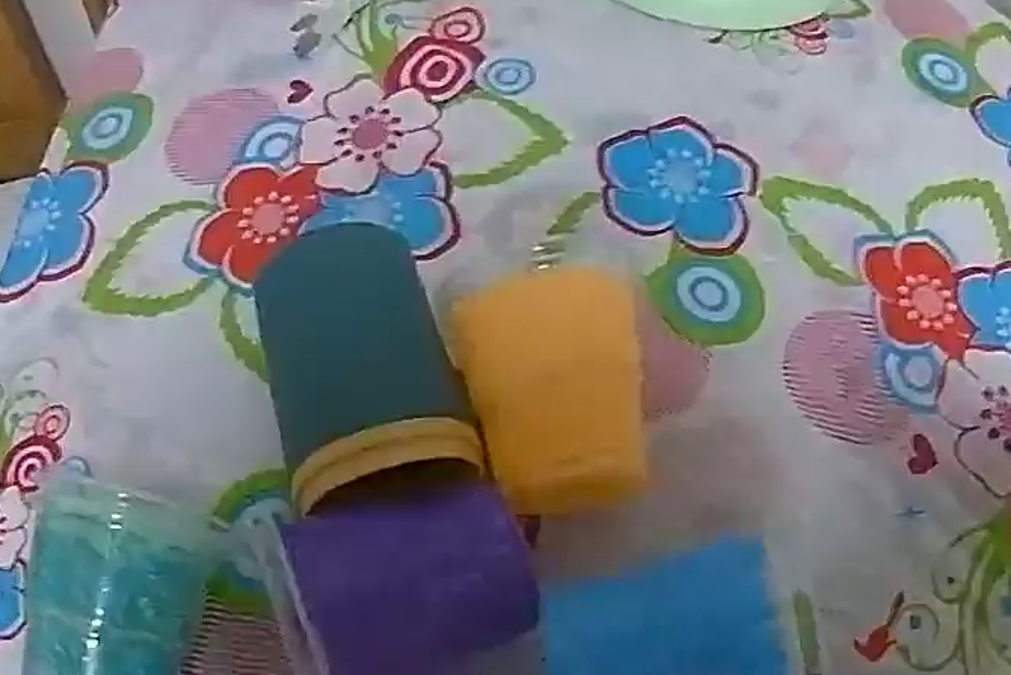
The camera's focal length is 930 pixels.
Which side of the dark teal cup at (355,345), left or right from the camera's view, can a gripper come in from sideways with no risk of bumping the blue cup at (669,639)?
left
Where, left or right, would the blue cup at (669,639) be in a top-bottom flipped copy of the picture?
right
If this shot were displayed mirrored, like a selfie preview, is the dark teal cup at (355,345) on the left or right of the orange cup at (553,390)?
right
